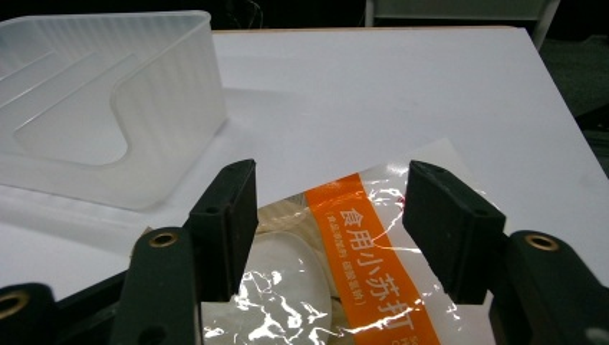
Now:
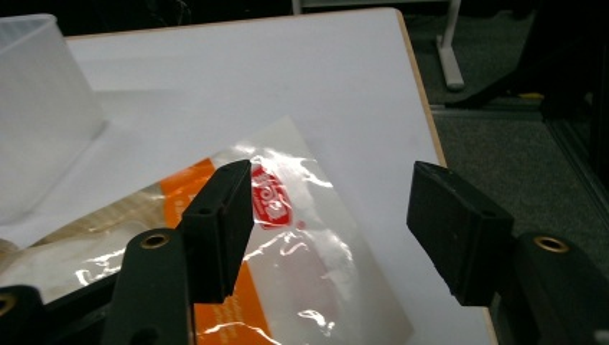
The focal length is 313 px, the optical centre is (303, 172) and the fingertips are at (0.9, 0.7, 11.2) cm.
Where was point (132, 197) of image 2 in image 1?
[277, 205]
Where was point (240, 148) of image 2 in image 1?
[392, 168]
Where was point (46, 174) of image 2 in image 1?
[180, 167]
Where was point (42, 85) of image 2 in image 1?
[192, 79]
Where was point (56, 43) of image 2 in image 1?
[208, 40]
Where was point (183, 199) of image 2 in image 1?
[334, 214]
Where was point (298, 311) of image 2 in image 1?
out of view
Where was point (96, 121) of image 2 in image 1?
[221, 118]
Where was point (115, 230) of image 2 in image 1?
[266, 239]
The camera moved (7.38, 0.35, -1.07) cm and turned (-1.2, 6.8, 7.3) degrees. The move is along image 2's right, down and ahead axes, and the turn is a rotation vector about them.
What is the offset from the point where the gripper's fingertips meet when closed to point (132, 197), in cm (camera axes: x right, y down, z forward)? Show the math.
In image 1: (277, 205)
Lens distortion: small
Corrected for the turn = (277, 205) rotated by (1.2, -6.8, -7.3) degrees = (243, 204)
Disparity in x = 243 - 132 = 111 px
Pixels from centre = 243 - 303 = -60 px
Depth = (focal length × move right - pixels from centre × move ahead) / disparity = (313 × 7.38 - (-60) × (-1.07)) / 111 = (2309.94 - 64.2) / 111 = 2245.74 / 111 = 20.2 cm
Right of the camera = (x - centre x) × depth / focal length = (132 - 303) × 20.2 / 313 = -11.0 cm
Down from the camera = (y - centre y) × depth / focal length = (197 - 172) × 20.2 / 313 = 1.6 cm
From the fingertips = (right, down, depth) - fingertips = (-11.0, 1.6, 20.2) - (0.9, 0.7, 11.2) = (-11.9, 0.9, 9.0) cm
Between the fingers? no
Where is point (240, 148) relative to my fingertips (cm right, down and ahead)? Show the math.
In image 1: (392, 168)
Lens distortion: small
Corrected for the turn = (392, 168) rotated by (1.2, -6.8, -7.3) degrees = (352, 153)
Disparity in x = 352 - 240 = 112 px
Pixels from centre = 352 - 303 = 49 px
Depth = (focal length × move right - pixels from centre × move ahead) / disparity = (313 × 7.38 - 49 × (-1.07)) / 112 = (2309.94 - (-52.43)) / 112 = 2362.37 / 112 = 21.1 cm
Right of the camera = (x - centre x) × depth / focal length = (240 - 303) × 21.1 / 313 = -4.2 cm
Down from the camera = (y - centre y) × depth / focal length = (148 - 172) × 21.1 / 313 = -1.6 cm
From the fingertips = (right, down, depth) - fingertips = (-4.2, -1.6, 21.1) - (0.9, 0.7, 11.2) = (-5.1, -2.3, 9.9) cm
Between the fingers? no
